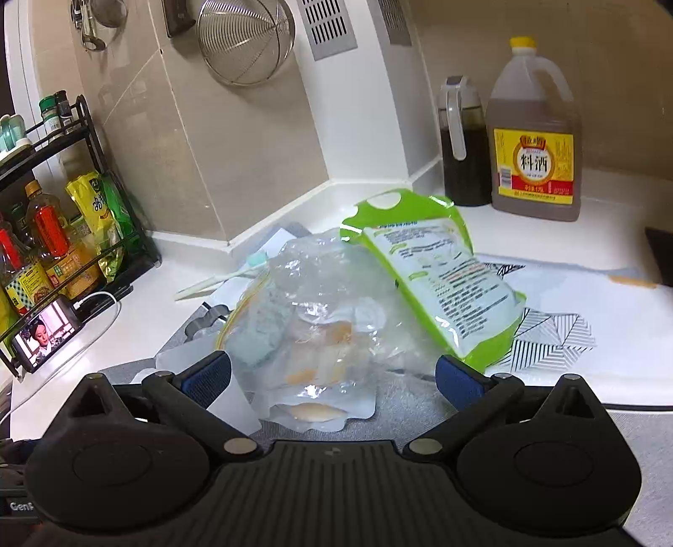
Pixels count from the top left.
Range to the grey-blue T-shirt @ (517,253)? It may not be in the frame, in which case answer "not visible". not visible
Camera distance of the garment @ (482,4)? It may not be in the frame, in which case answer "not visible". not visible
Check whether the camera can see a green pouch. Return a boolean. True
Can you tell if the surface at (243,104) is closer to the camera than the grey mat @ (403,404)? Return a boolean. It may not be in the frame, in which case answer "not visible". False
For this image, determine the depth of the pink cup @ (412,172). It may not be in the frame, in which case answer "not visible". not visible
